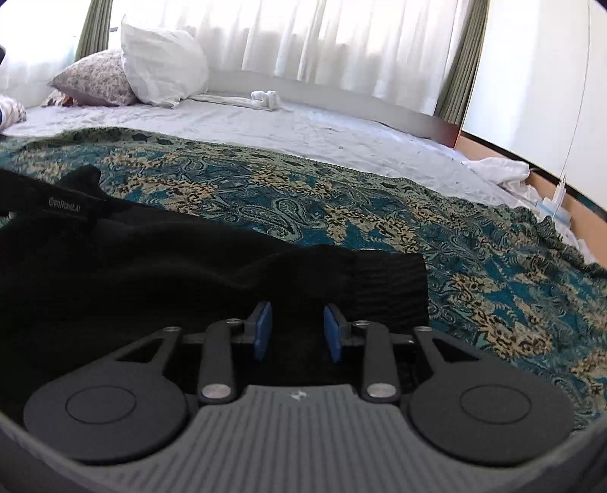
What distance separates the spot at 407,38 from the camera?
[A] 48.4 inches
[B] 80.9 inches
A
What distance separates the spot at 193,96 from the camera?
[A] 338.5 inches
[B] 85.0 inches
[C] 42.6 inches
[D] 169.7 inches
C
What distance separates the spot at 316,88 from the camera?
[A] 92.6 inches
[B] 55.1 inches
B
